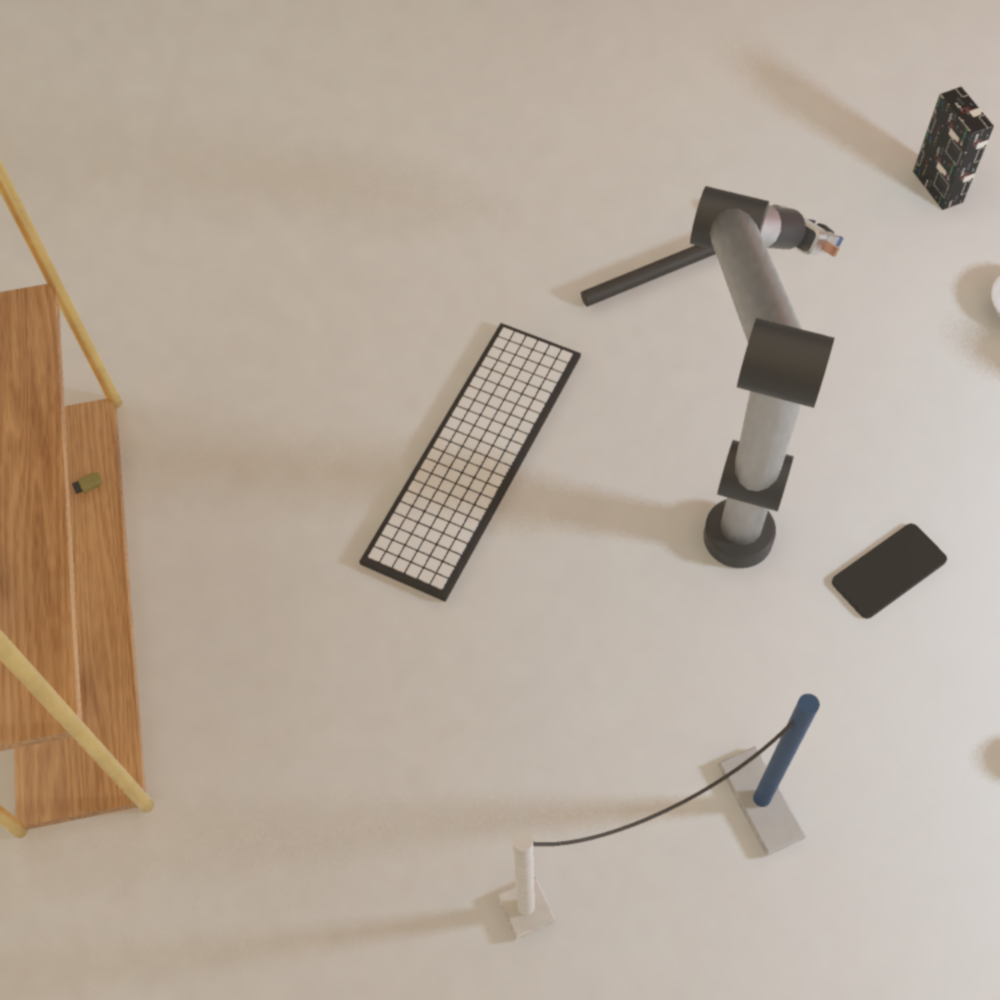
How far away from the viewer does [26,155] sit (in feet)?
7.201

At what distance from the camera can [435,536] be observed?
1819 millimetres

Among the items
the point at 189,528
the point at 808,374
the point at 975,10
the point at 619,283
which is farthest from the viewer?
the point at 975,10

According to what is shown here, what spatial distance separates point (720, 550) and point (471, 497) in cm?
34.4

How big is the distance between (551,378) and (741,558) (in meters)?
0.386

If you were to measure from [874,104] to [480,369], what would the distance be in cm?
82.2

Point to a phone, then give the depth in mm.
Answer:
(889, 570), 1786 mm

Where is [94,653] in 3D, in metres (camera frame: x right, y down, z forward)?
(-0.527, 0.199, 1.752)

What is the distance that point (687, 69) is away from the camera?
224.5 cm

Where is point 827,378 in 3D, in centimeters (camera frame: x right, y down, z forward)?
(47.2, -17.5, 194.4)

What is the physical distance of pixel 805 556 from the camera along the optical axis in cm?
180.8

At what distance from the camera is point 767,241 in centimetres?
164.6

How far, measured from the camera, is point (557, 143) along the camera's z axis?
2175 millimetres

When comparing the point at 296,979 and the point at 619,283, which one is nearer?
the point at 296,979

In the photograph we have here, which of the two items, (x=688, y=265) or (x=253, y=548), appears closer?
(x=253, y=548)

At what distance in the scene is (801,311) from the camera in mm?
2002

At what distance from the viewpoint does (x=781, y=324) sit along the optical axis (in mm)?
1305

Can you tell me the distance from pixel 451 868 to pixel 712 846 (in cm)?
31.5
